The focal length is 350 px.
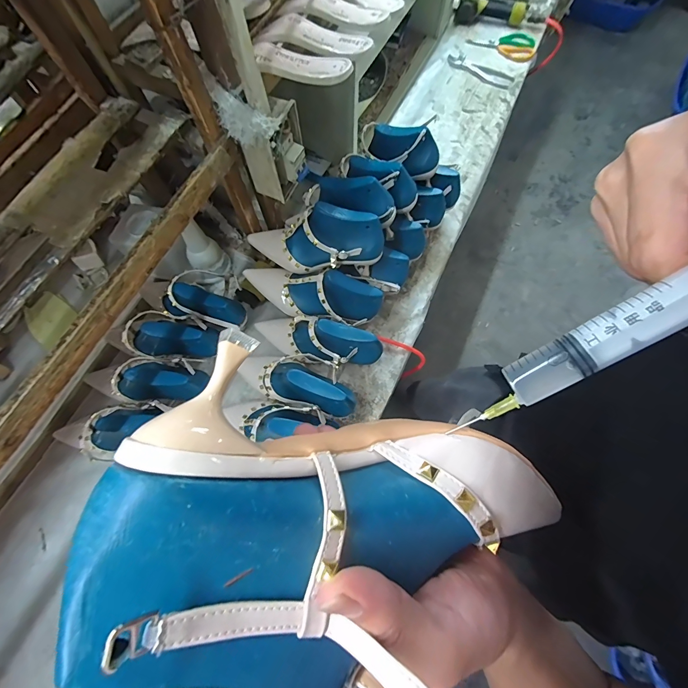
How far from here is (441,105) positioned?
0.91m

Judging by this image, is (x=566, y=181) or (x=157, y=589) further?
(x=566, y=181)

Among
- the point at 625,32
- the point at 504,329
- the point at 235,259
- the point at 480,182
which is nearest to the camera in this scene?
the point at 235,259

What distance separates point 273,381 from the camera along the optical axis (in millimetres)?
610

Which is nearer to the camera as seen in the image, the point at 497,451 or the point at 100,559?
the point at 100,559

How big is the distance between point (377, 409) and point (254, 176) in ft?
1.54

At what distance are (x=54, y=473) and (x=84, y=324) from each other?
421 mm

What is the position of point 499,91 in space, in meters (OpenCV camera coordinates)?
(0.409, -0.661, 0.918)

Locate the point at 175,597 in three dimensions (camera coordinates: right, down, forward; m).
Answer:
(-0.059, 0.089, 0.122)

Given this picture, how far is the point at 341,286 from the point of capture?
61.2cm

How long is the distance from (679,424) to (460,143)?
81.6 centimetres

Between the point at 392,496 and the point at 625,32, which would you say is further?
the point at 625,32

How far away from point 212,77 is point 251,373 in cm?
45.5

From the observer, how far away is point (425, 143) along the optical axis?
24.00 inches

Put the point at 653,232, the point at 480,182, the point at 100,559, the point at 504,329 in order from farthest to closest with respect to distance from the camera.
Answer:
the point at 504,329 > the point at 480,182 > the point at 653,232 > the point at 100,559

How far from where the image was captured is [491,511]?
6.63 inches

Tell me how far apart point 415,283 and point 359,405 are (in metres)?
0.29

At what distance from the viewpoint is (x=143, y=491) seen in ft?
0.39

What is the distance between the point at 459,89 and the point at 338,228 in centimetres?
68.7

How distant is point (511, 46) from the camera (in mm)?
966

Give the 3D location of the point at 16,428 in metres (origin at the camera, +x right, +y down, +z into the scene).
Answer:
(-0.344, 0.089, 0.368)

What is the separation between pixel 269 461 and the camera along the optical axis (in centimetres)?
14.4

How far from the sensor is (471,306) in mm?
1493
